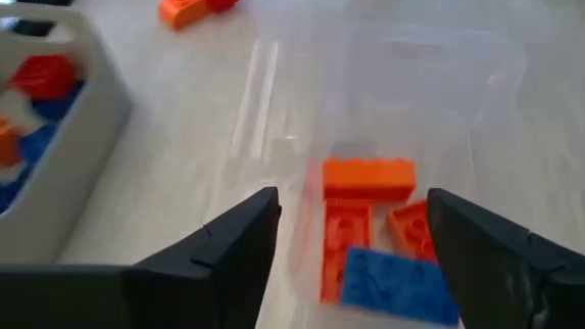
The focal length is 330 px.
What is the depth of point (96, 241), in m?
0.241
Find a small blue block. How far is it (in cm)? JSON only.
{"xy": [35, 141], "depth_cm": 25.6}
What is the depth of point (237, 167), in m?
0.273
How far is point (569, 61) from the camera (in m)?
0.333
